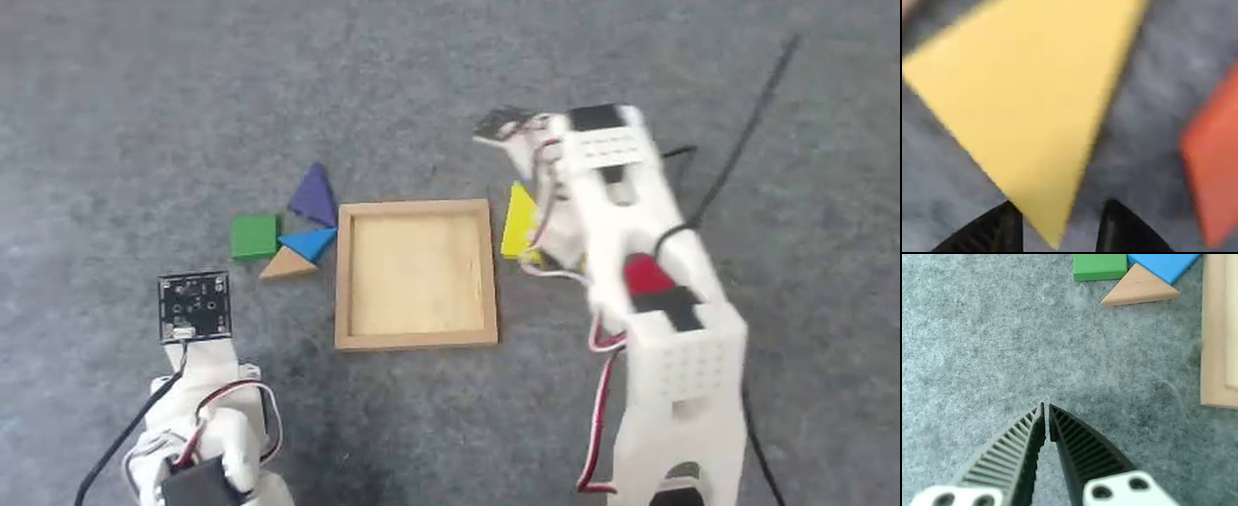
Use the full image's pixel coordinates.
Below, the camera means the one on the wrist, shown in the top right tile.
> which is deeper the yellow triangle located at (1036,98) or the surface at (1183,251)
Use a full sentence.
As for the yellow triangle located at (1036,98) and the surface at (1183,251), the farther away is the surface at (1183,251).
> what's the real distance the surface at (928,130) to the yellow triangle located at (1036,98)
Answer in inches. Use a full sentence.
The segment joining the surface at (928,130) and the yellow triangle located at (1036,98) has a length of 1.4 inches.
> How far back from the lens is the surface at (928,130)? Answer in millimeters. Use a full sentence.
From where the picture was taken, the surface at (928,130) is about 109 millimeters away.
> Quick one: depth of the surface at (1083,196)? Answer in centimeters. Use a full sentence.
From the viewpoint of this photo, the surface at (1083,196) is 12.0 centimeters away.
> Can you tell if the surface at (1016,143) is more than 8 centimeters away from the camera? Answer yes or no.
Yes
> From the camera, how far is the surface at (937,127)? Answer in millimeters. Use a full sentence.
Along the camera's viewing axis, the surface at (937,127) is 109 millimeters out.
